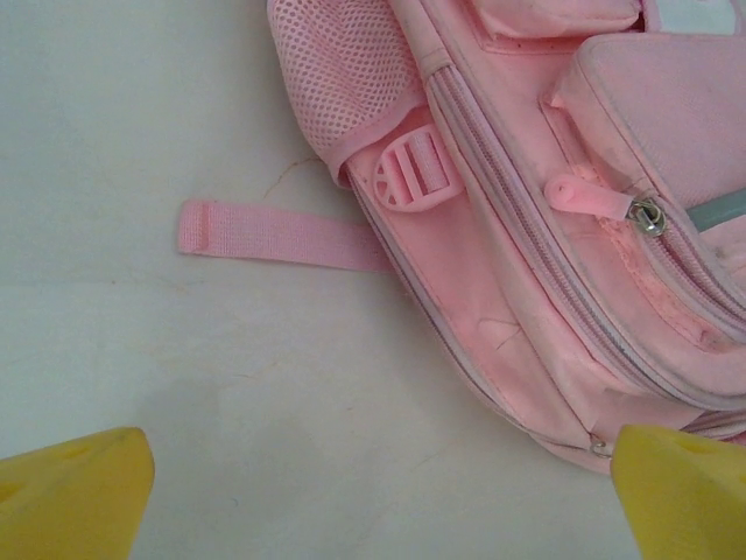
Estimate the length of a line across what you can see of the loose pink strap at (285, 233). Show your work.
Physical size: about 2.6 cm
Endpoints: (283, 261), (288, 211)
Size in the image = sqrt((288 - 283)^2 + (261 - 211)^2) = 50 px
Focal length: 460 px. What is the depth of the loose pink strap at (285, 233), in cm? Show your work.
Distance from the camera = focal length * physical size / size in the image = 460 * 2.6 / 50 = 23.9 cm
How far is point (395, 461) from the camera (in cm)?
22.0
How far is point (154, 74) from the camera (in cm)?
22.4
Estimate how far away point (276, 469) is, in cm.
19.9
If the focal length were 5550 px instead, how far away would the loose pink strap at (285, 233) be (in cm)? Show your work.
Distance from the camera = focal length * physical size / size in the image = 5550 * 2.6 / 50 = 288.6 cm
